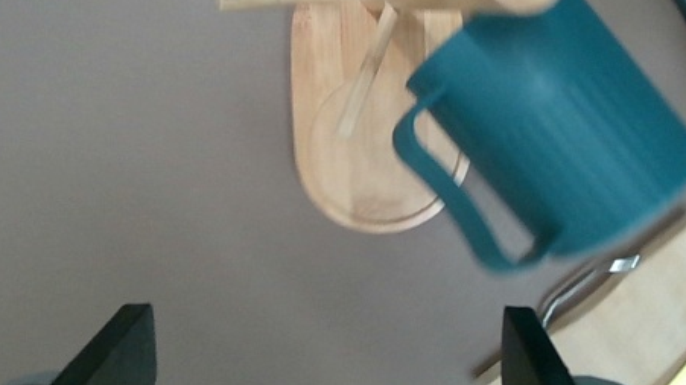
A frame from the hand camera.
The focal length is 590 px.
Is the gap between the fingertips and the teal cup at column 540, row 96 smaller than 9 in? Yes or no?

Yes.

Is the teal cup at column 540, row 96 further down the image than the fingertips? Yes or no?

No.

